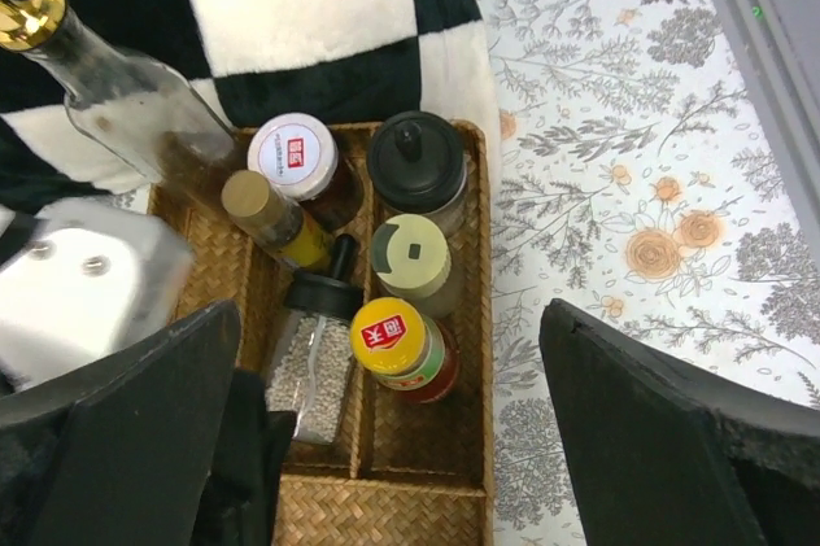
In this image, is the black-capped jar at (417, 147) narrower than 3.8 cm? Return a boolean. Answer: false
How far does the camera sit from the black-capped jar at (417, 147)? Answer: 33.5 cm
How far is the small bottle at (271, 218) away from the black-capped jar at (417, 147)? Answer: 9.5 cm
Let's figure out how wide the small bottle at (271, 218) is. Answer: 3.5 cm
